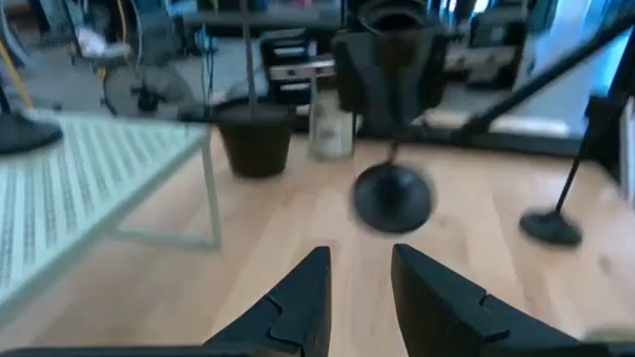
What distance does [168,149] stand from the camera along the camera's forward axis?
1.111 ft

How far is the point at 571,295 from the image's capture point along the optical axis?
377 millimetres

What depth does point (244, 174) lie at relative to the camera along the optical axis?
22.31 inches

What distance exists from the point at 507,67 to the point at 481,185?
31.8cm

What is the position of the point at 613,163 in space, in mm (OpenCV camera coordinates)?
(474, -23, 615)

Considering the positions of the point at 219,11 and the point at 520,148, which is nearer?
the point at 520,148

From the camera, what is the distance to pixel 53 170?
0.307 metres

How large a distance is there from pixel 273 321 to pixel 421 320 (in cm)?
3.4

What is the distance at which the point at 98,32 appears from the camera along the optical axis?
4.058m

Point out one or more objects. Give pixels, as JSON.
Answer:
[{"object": "carried holder", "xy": [391, 196]}]

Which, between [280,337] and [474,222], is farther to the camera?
[474,222]

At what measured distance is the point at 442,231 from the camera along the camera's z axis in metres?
0.467

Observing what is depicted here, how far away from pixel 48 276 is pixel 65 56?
521.9 centimetres

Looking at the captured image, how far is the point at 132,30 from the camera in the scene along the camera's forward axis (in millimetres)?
4141

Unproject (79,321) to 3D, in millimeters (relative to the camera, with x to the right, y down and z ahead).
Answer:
(-213, 127, 345)

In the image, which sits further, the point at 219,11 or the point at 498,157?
the point at 219,11

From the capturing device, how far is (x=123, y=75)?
2373 millimetres

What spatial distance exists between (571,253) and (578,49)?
0.323 meters
